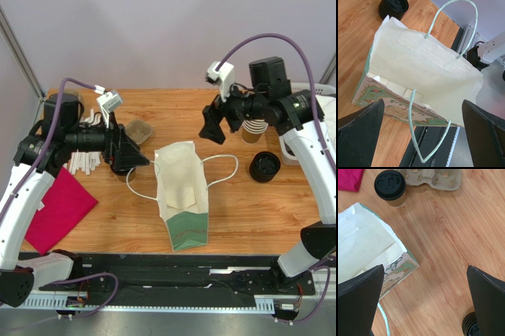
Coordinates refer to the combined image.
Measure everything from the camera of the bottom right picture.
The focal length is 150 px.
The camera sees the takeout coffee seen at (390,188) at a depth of 404 millimetres.
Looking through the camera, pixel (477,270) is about 123 millimetres away.
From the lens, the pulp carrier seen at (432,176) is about 468 millimetres away.
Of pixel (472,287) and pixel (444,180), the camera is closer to pixel (472,287).
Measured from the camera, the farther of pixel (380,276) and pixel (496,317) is pixel (380,276).
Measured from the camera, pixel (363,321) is 104 millimetres away.
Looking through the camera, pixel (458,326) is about 457 millimetres away.
